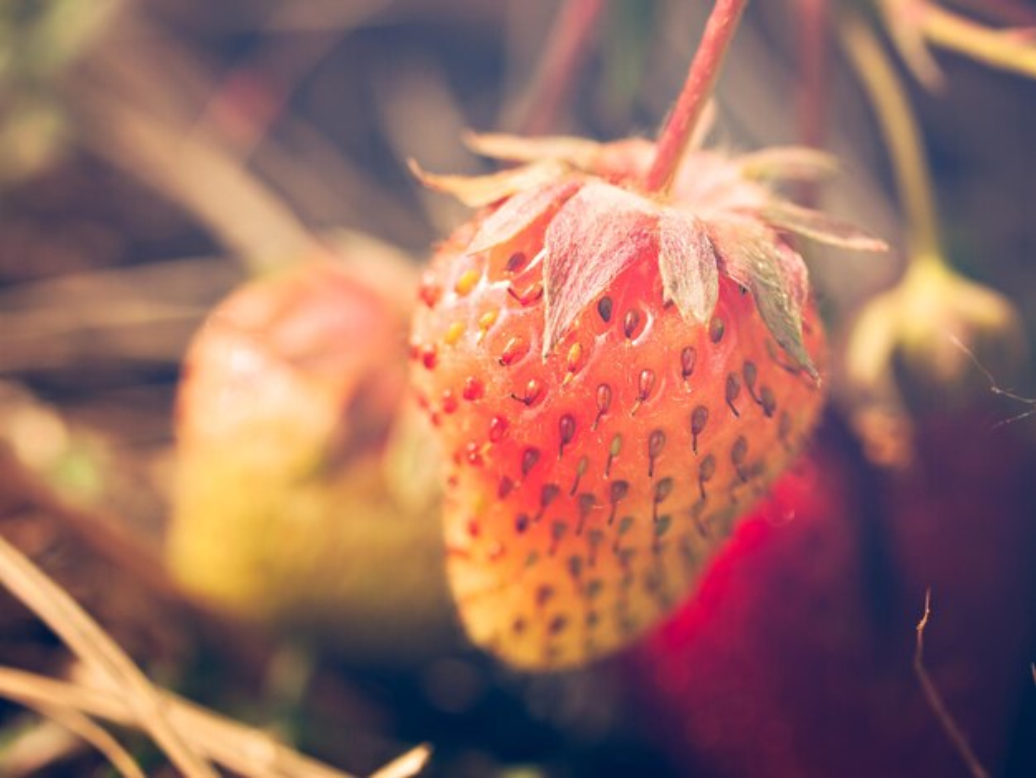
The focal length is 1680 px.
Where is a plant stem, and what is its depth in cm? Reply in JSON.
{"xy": [897, 136], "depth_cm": 14.0}
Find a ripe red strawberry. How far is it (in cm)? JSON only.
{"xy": [611, 381], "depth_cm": 9.7}
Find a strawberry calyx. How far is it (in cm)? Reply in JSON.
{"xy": [666, 224], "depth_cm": 9.5}
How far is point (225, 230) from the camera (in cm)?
18.8
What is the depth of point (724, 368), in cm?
9.6
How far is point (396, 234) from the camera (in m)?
0.199
